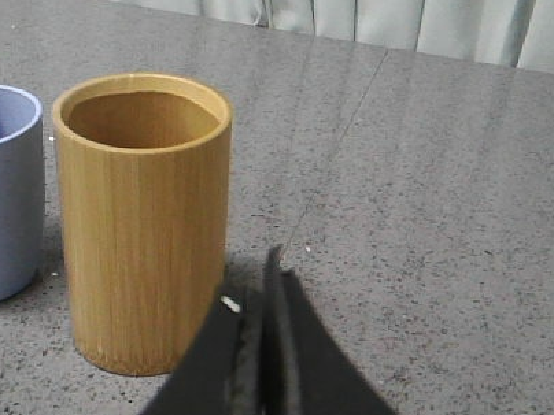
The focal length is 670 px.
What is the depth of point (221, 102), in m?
0.324
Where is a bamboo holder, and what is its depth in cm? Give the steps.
Pixel: (143, 137)
Edge pixels: (138, 72), (163, 371)
Apparent span = sqrt((163 - 138)^2 + (371 - 72)^2) = 300 px
Real span: about 15.0 cm
Depth = focal length * real span / apparent span = 670 * 15.0 / 300 = 33.5 cm
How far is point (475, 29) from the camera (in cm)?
74.9
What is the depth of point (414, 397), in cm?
33.5
